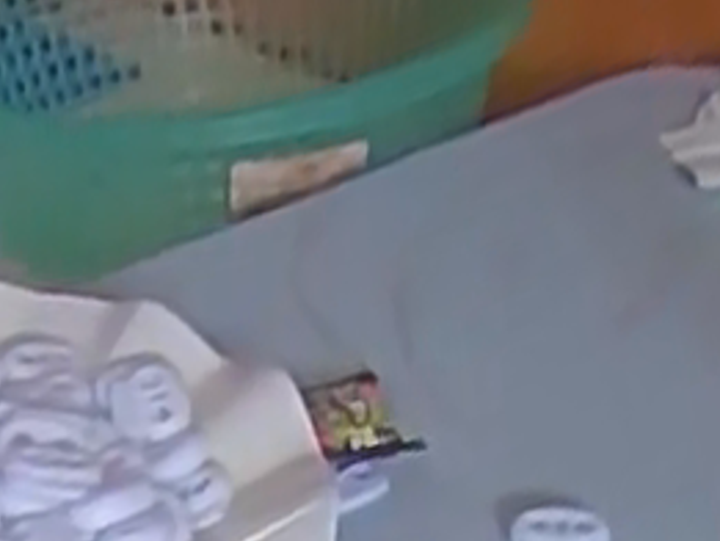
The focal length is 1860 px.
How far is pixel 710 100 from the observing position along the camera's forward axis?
0.609m

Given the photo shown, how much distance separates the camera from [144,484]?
41.6cm

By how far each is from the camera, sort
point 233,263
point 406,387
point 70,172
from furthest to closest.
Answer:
point 70,172, point 233,263, point 406,387

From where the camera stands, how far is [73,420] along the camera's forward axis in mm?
430

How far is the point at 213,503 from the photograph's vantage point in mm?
423

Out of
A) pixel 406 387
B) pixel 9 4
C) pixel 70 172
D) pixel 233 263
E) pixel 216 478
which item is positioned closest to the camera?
pixel 216 478

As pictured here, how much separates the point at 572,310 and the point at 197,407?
0.134 meters

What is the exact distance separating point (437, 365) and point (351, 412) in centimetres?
6.7

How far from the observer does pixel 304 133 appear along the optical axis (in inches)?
23.46

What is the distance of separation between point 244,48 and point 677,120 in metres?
0.242

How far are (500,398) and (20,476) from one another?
145 mm

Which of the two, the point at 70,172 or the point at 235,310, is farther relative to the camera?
the point at 70,172

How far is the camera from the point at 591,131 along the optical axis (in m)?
0.598

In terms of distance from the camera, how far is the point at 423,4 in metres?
0.751

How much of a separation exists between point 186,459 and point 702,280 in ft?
0.585

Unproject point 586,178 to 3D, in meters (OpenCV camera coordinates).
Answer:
(0.068, -0.028, 0.573)

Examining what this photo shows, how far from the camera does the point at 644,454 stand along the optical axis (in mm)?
493

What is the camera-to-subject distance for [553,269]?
548 millimetres

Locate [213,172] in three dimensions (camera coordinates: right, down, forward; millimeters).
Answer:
(-48, -32, 608)

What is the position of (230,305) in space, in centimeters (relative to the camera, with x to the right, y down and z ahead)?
(-3.7, 1.0, 52.8)

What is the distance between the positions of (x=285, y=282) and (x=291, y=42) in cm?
25.1

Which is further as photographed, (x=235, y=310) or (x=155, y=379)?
(x=235, y=310)
